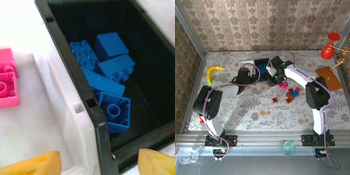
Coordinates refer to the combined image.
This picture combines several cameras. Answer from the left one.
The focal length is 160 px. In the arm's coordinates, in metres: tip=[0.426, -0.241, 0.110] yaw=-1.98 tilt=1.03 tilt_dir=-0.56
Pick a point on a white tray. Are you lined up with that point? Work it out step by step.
White tray: pixel (52, 123)
Going straight down, the gripper lands at: (89, 167)
Offset right in the picture ≈ -0.035 m
Offset up in the picture ≈ 0.053 m
Picture right, in the arm's axes = (cos(yaw), sin(yaw)) = (cos(-1.98), sin(-1.98)) = (-0.398, -0.917)
Picture up, in the arm's axes = (-sin(yaw), cos(yaw)) = (0.917, -0.398)
Move = offset right * picture right + offset up * picture up = -0.035 * (-0.398, -0.917) + 0.053 * (0.917, -0.398) = (0.063, 0.011) m
Goal = tip + move = (0.426, -0.241) + (0.063, 0.011) = (0.489, -0.230) m
Distance to move = sqrt(0.063^2 + 0.011^2) = 0.064 m
Lined up (within 0.02 m)? 0.064 >= 0.02, so no
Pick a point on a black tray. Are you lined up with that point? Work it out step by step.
Black tray: pixel (157, 78)
Going straight down, the gripper lands at: (89, 167)
Offset right in the picture ≈ 0.082 m
Offset up in the picture ≈ 0.103 m
Picture right, in the arm's axes = (cos(yaw), sin(yaw)) = (cos(-1.98), sin(-1.98)) = (-0.398, -0.917)
Picture up, in the arm's axes = (-sin(yaw), cos(yaw)) = (0.917, -0.398)
Move = offset right * picture right + offset up * picture up = 0.082 * (-0.398, -0.917) + 0.103 * (0.917, -0.398) = (0.062, -0.116) m
Goal = tip + move = (0.426, -0.241) + (0.062, -0.116) = (0.488, -0.357) m
Distance to move = sqrt(0.062^2 + (-0.116)^2) = 0.132 m
Lined up (within 0.02 m)? 0.132 >= 0.02, so no
